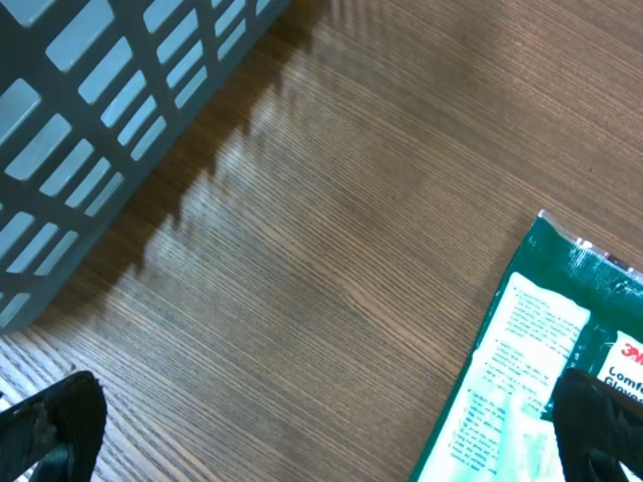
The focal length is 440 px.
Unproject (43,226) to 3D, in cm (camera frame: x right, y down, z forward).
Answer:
(-12.0, -0.6, 19.0)

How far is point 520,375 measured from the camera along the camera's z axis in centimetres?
25.0

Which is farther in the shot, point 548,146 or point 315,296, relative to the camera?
point 548,146

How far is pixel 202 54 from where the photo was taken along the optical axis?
0.227m

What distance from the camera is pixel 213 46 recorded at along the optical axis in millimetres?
232

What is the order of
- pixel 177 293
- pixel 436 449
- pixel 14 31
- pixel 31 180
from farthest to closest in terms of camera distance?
pixel 177 293, pixel 436 449, pixel 31 180, pixel 14 31

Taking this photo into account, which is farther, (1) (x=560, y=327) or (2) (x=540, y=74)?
(2) (x=540, y=74)

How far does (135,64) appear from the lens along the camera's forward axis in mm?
181

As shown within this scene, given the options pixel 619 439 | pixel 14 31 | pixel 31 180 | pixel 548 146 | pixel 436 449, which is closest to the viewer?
pixel 619 439

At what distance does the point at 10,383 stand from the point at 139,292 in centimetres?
8.6

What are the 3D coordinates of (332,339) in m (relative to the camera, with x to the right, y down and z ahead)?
(0.007, 0.060, 0.263)

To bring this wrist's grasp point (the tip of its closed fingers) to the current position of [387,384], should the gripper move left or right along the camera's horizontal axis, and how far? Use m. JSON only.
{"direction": "right", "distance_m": 0.038}

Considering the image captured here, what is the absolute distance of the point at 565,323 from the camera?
25.9cm

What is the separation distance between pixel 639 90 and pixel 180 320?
36.0cm

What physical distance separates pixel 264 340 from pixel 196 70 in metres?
0.157

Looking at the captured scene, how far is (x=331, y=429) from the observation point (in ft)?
0.828

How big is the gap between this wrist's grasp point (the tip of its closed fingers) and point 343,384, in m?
0.171

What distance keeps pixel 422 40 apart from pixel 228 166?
6.60 inches

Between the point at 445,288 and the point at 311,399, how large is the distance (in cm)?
10.7

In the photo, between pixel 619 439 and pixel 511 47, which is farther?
pixel 511 47

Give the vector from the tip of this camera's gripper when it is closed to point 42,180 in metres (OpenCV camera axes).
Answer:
(-0.110, -0.058, 0.075)

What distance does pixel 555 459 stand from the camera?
240mm

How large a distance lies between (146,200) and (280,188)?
0.085 m

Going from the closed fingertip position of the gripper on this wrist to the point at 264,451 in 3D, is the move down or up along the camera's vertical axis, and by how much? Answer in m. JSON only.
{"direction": "down", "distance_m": 0.087}

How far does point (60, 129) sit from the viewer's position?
0.537 ft

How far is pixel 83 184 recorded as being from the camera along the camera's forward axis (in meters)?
0.199

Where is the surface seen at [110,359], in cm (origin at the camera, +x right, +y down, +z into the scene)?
(-12.3, 6.9, 25.6)
